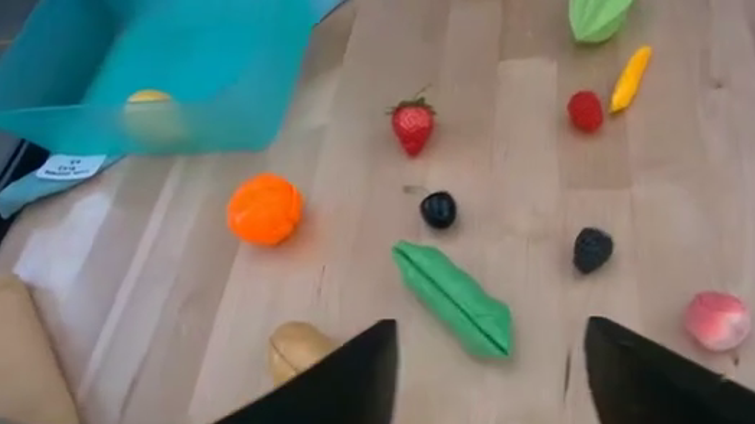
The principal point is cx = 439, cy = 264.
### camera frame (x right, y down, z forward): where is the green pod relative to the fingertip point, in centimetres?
(-0.2, 0.1, 15.4)

